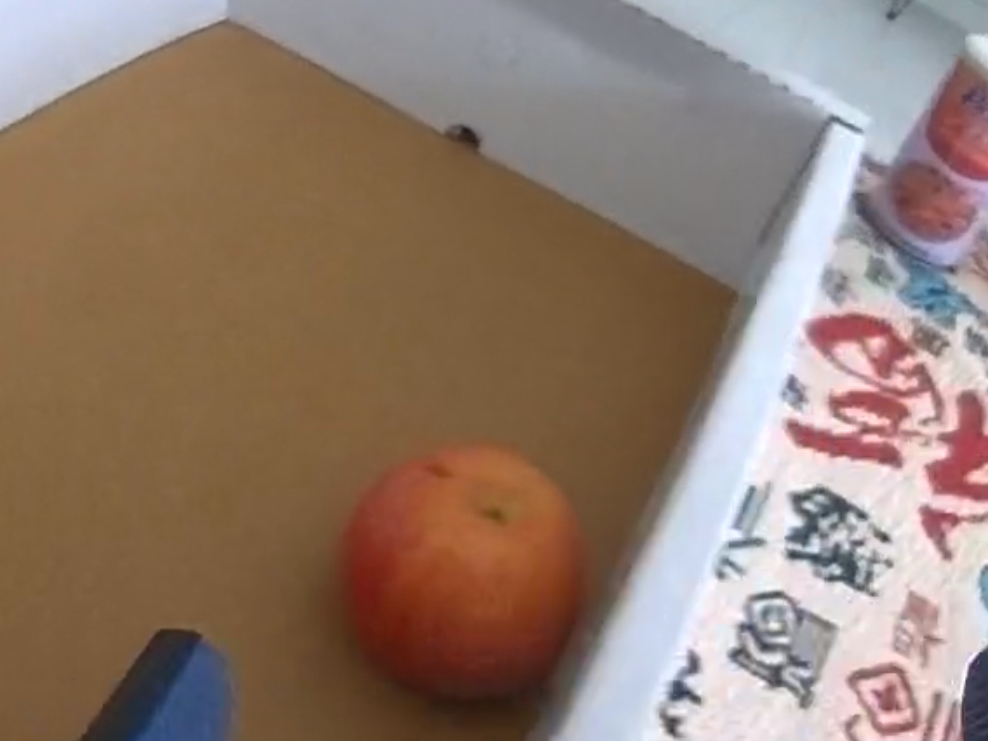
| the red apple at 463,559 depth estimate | 0.258 metres. |
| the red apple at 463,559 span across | 0.061 metres. |
